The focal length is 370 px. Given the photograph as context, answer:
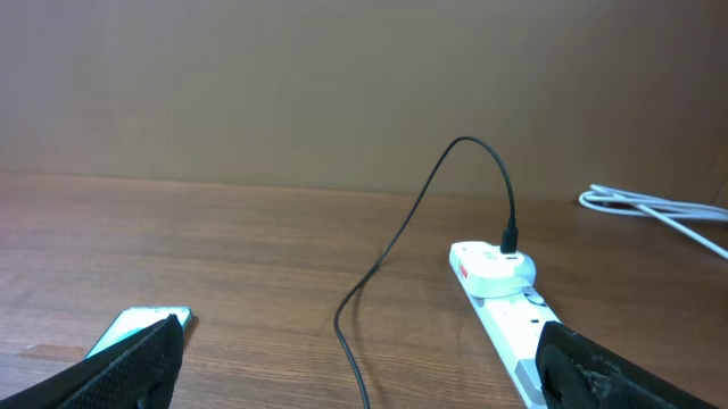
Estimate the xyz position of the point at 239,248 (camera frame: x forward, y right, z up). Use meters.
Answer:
(0.471, -0.154, -0.058)

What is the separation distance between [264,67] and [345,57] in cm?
12.7

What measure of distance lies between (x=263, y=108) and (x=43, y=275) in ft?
1.187

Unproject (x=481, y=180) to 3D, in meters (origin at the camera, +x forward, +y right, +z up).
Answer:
(0.620, 0.204, 0.039)

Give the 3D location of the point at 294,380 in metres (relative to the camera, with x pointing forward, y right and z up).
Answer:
(0.298, -0.054, -0.143)

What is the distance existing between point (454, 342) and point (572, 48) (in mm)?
449

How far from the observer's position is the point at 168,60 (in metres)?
0.580

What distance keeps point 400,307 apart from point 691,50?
542 mm

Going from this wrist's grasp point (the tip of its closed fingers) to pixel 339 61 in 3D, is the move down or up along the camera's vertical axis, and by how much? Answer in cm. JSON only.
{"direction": "up", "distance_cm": 24.9}

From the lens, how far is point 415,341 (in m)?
0.337

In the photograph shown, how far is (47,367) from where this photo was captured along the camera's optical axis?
0.302m

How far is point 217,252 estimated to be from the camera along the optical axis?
0.462 m

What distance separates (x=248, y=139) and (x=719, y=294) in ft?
2.172

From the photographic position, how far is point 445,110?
1.886 ft

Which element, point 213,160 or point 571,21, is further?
point 213,160

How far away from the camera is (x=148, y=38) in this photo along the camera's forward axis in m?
0.566

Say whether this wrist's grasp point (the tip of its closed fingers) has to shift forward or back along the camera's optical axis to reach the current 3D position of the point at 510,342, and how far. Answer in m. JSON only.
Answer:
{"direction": "forward", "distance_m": 0.212}

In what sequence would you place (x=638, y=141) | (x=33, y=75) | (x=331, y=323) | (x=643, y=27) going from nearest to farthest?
(x=331, y=323) < (x=643, y=27) < (x=638, y=141) < (x=33, y=75)

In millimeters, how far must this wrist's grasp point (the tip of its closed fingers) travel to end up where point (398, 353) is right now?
252

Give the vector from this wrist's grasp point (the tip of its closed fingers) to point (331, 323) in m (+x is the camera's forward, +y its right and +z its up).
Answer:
(0.261, -0.028, -0.081)

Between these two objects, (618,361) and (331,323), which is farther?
(331,323)

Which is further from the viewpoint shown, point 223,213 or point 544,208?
point 544,208

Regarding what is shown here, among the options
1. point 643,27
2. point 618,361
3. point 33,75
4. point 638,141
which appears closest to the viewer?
point 618,361

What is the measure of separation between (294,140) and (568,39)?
1.431 ft

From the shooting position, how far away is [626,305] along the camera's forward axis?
0.387 metres

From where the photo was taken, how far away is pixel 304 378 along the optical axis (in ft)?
0.981

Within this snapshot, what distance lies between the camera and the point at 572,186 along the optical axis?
24.04 inches
